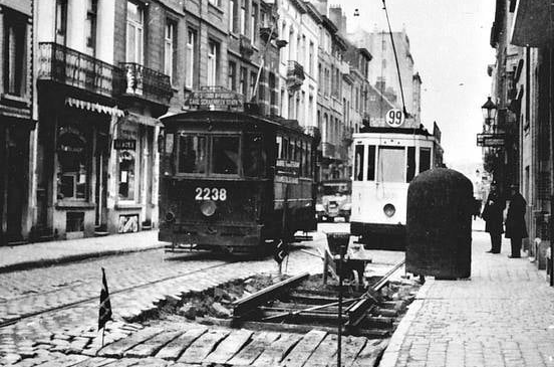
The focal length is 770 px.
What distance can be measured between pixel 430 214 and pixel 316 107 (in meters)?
46.3

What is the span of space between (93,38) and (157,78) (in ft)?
11.5

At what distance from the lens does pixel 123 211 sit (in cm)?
2666

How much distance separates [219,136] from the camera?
17.2 metres

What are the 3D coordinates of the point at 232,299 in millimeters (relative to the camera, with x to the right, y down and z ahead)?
(-693, 1792, 11991)

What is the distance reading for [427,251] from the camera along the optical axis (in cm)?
1377

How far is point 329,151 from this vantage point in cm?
6128

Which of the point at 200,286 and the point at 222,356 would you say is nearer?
the point at 222,356

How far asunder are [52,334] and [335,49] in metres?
60.7

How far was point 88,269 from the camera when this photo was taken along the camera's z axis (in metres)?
15.3

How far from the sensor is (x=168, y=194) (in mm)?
17247

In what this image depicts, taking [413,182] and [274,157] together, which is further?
[274,157]

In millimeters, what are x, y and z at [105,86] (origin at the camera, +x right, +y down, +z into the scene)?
(-5421, -3052, 24689)

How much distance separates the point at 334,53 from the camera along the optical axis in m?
66.5

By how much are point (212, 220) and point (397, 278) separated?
435 centimetres

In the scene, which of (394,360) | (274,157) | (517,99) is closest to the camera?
(394,360)

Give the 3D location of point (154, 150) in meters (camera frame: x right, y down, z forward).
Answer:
(-4.63, -1.25, 29.27)

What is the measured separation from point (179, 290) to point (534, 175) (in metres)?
11.3

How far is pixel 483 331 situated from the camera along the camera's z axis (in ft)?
27.0

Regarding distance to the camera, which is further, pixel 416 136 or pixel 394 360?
pixel 416 136

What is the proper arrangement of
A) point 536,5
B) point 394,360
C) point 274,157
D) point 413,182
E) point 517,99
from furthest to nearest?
point 517,99 > point 274,157 > point 413,182 > point 536,5 > point 394,360

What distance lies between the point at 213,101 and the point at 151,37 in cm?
954

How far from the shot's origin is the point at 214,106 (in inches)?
798
